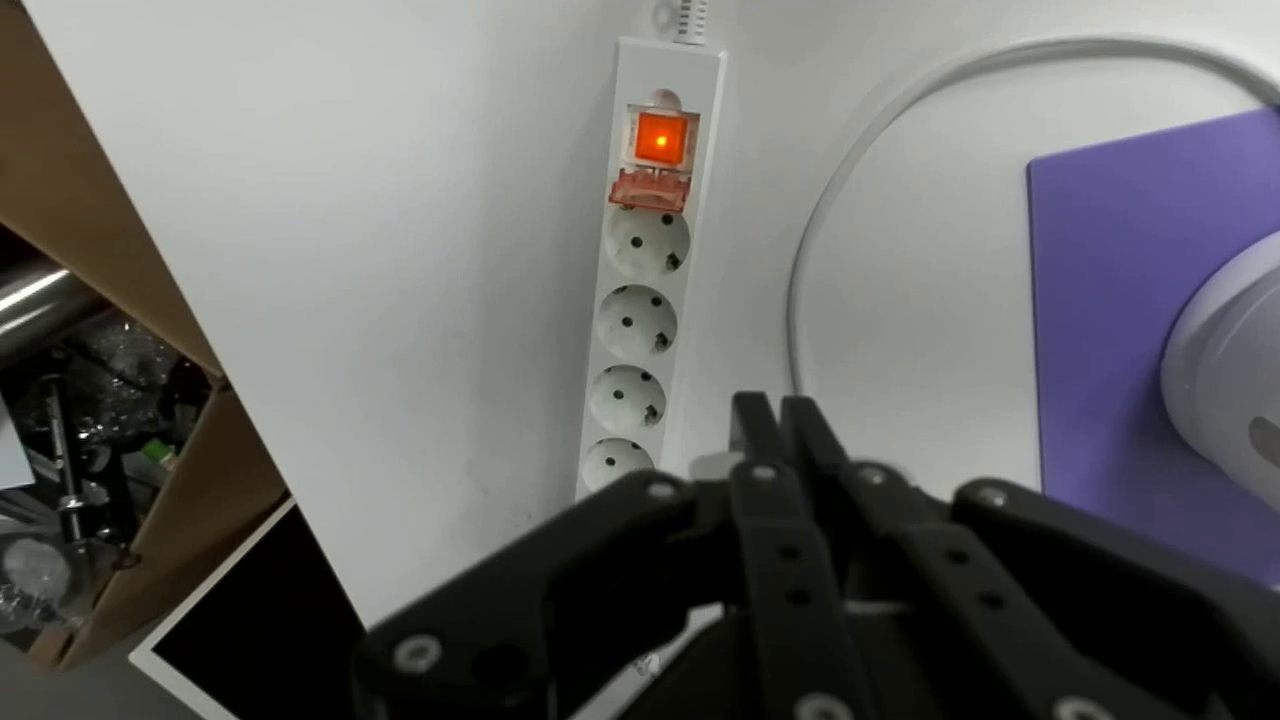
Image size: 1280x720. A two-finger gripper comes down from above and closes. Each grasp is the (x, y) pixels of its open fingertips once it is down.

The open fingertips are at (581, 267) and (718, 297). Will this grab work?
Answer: Yes

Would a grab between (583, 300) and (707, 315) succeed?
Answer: Yes

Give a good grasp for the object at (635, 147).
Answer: [[584, 269], [712, 289]]

